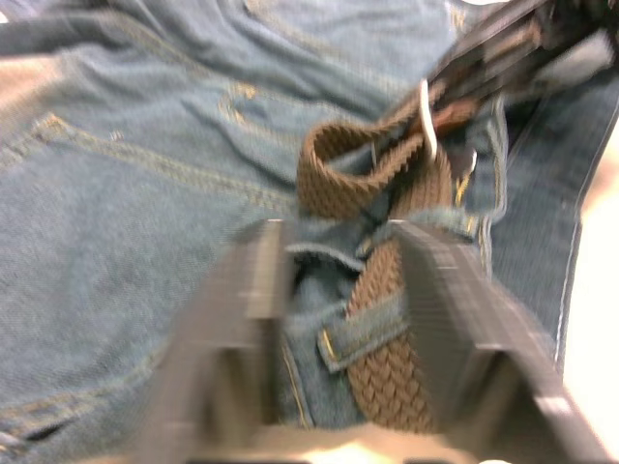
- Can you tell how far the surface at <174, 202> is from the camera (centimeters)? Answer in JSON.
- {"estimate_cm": 18.8}
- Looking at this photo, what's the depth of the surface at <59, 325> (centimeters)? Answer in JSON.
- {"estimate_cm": 14.6}
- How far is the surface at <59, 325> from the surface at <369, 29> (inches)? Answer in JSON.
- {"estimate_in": 11.6}
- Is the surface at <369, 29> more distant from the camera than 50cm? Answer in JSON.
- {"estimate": false}
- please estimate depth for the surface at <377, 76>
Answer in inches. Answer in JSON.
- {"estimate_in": 10.2}
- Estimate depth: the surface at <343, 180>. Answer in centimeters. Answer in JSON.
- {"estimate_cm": 16.2}
